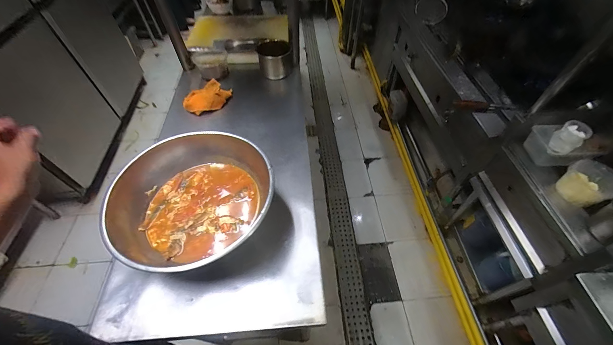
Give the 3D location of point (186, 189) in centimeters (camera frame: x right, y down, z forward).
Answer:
(-27.4, 3.9, 59.8)

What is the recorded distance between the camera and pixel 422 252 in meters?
1.394

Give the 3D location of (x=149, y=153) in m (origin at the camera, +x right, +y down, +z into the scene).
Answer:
(-0.342, -0.041, 0.568)

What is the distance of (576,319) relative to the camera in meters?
0.662

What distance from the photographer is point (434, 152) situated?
64.27 inches

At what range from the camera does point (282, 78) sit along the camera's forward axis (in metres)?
0.935

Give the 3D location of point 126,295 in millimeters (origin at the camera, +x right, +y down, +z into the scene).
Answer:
(-340, 233, 495)

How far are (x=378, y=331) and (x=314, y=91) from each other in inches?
69.94

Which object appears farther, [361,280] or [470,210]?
[361,280]

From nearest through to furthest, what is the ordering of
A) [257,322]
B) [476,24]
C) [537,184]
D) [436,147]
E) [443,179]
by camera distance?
[257,322] → [537,184] → [476,24] → [443,179] → [436,147]

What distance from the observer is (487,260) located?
1.109 metres

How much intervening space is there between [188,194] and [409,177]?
1395mm

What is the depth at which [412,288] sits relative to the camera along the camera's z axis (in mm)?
1323

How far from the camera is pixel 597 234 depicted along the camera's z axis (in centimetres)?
67.3

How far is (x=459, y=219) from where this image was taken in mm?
1246

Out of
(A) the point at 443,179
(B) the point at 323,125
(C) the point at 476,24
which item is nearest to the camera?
(C) the point at 476,24

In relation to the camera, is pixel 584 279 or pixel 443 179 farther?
pixel 443 179

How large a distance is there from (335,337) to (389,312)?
0.293 m

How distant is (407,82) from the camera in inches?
65.14

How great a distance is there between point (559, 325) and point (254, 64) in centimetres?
123.8

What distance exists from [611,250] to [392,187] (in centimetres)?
107.8

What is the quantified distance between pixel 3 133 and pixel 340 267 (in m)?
1.295

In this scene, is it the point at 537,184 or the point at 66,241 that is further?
the point at 66,241
